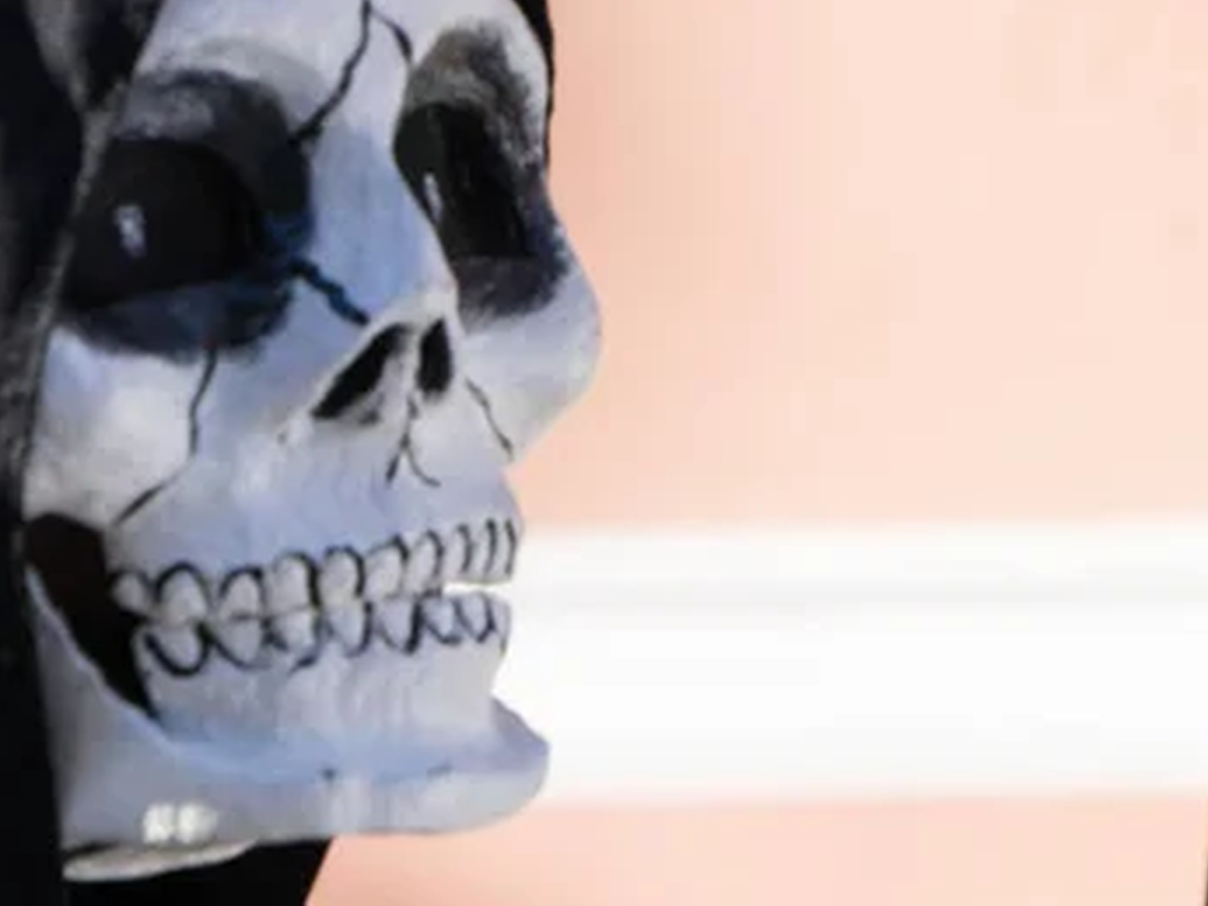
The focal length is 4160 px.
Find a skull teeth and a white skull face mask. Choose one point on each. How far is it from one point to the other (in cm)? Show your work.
Skull teeth: pixel (323, 578), depth: about 91.3 cm
White skull face mask: pixel (299, 362), depth: about 90.7 cm
Offset across the image: about 4.8 cm
Depth offset = 91.3 - 90.7 = 0.6 cm
Straight-line distance = sqrt(offset across the image^2 + depth offset^2) = sqrt(4.8^2 + 0.6^2) = 4.8 cm
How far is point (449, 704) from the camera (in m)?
0.940
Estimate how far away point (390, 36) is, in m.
0.926
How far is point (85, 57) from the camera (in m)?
0.863
